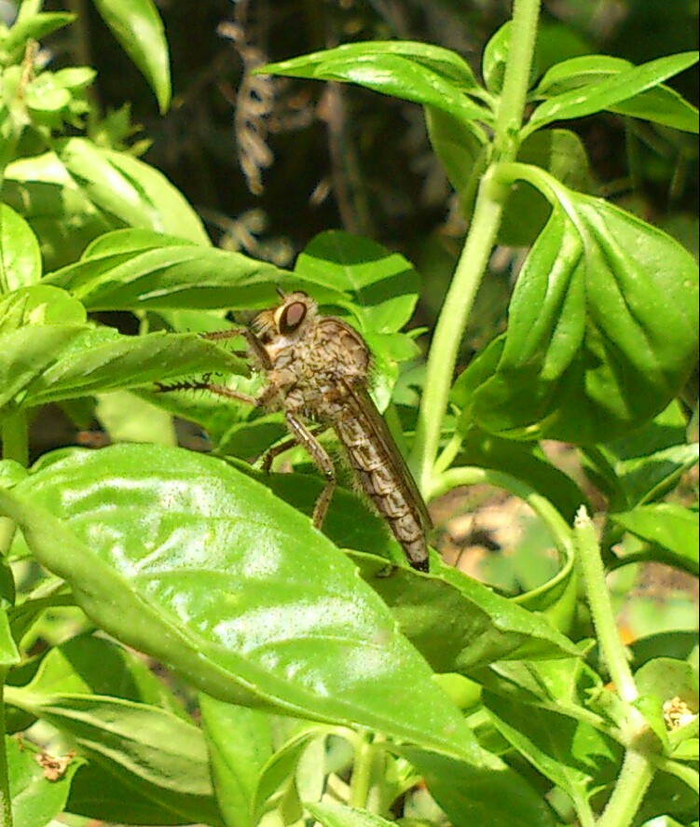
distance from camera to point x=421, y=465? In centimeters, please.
Maybe 14.5 cm.
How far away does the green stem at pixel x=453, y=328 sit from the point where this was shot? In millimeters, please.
I'd say 144 mm.
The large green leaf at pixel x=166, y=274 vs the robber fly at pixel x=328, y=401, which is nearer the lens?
That's the large green leaf.
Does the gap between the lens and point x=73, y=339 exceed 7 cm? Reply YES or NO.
YES
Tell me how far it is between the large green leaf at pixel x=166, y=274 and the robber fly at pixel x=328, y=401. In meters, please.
Approximately 0.027 m.
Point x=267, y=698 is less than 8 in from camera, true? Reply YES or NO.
YES
